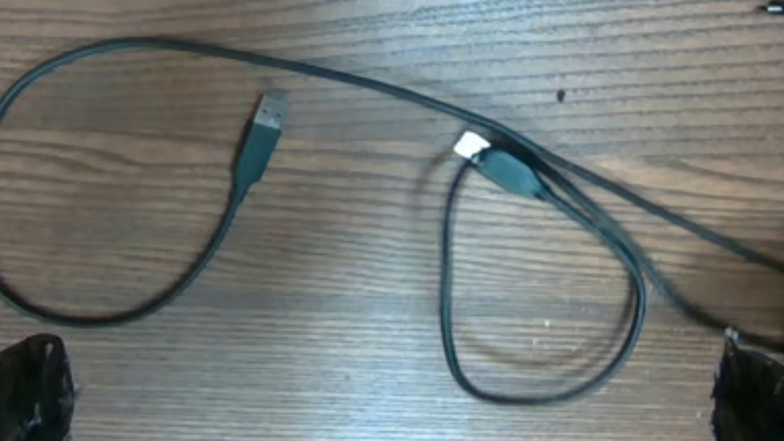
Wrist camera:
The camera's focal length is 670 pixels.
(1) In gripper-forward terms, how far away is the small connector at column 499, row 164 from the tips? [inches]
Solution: 7.8 in
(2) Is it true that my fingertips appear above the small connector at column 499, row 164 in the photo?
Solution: no
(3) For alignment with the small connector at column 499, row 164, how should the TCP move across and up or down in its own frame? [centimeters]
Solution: 4.3 cm to the right and 7.0 cm down
